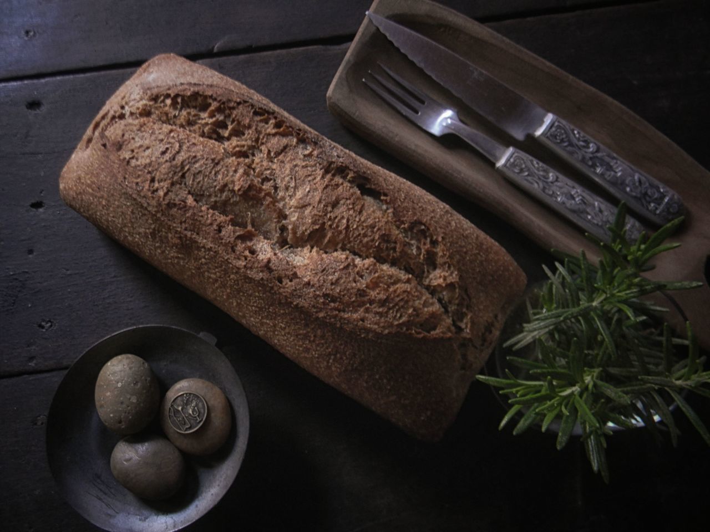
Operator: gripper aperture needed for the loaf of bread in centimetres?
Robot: About 11.0 cm
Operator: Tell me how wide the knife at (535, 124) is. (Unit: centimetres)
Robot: About 2.2 cm
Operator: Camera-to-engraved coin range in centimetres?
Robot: About 42.0 cm
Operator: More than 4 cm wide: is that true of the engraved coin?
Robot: No
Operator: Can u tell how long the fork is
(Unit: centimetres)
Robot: About 18.8 cm
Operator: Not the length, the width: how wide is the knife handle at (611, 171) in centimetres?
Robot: About 2.0 cm
